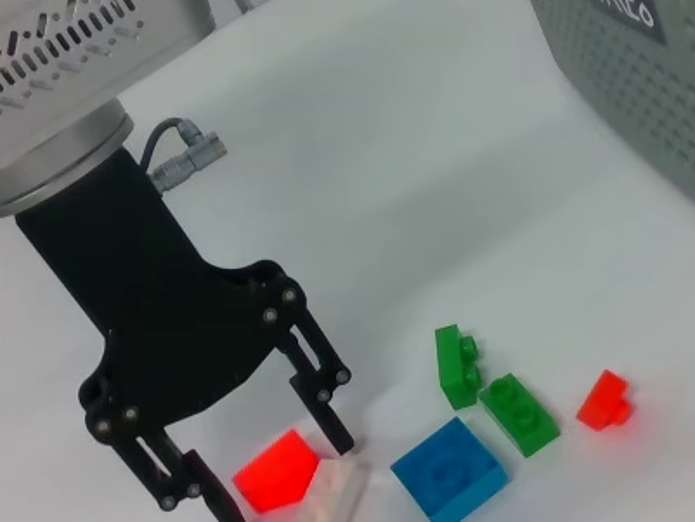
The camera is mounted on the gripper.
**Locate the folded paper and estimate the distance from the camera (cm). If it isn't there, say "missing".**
missing

**Depth of the larger red block from the viewer, in cm? No need to be exact. Digits only. If it isn't there, say "missing".**
41

